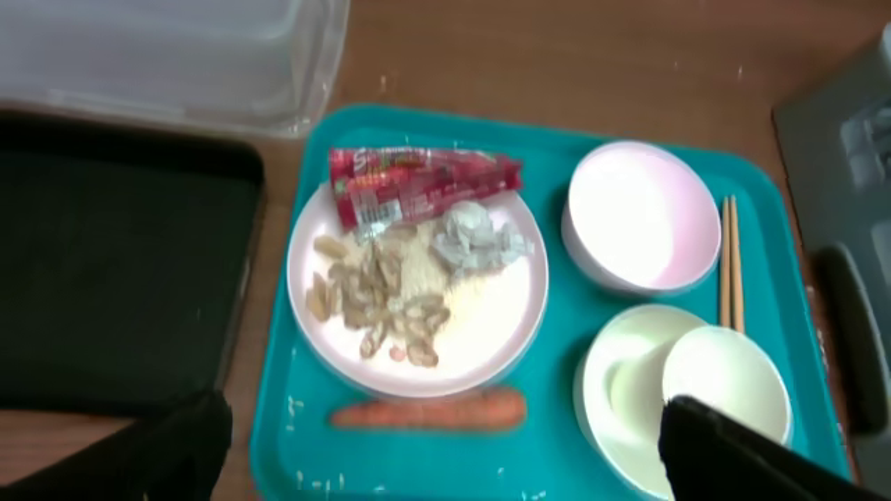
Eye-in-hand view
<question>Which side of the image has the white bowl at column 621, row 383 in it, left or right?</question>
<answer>right</answer>
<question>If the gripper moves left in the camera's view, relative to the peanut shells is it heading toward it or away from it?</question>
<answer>toward it</answer>
